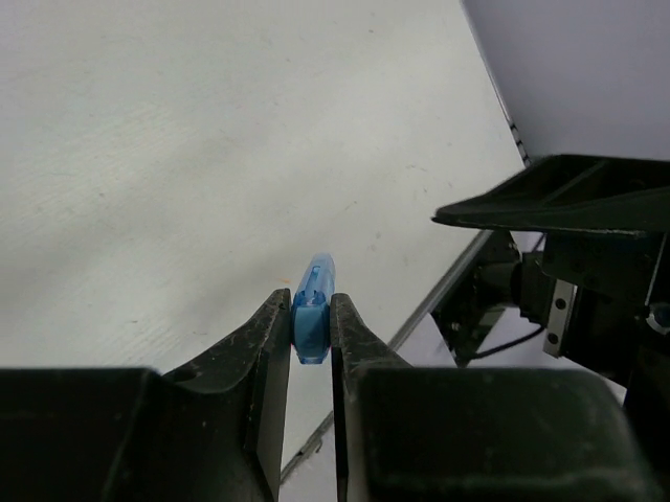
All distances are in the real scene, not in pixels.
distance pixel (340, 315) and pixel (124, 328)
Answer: around 25.5 cm
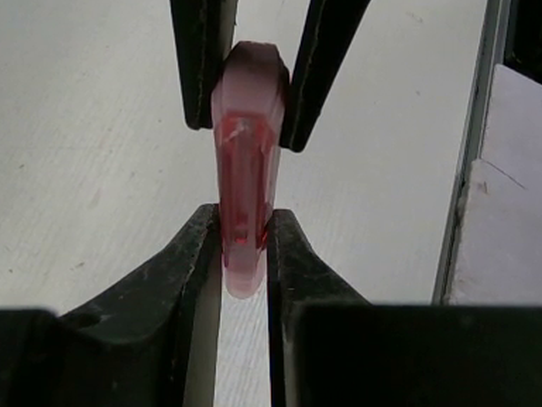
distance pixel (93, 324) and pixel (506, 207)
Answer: around 36.5 cm
